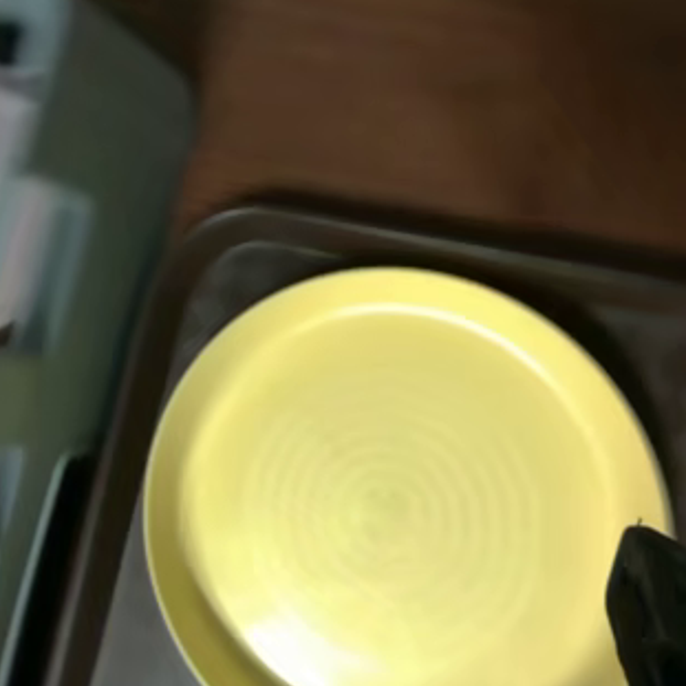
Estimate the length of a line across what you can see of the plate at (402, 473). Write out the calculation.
True size ≈ 18.3 cm
Edge pixels: (144, 494), (665, 498)
Apparent size = √((665 − 144)² + (498 − 494)²) = 521 px
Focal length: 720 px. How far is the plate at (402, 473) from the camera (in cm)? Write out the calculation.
Depth = focal length × true size ÷ apparent size = 720 × 18.3 ÷ 521 = 25.3 cm
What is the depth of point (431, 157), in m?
0.279
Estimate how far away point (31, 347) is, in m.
0.260
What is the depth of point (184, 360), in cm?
30.4
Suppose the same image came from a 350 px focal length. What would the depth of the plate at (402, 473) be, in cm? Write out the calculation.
Depth = focal length × true size ÷ apparent size = 350 × 18.3 ÷ 521 = 12.3 cm
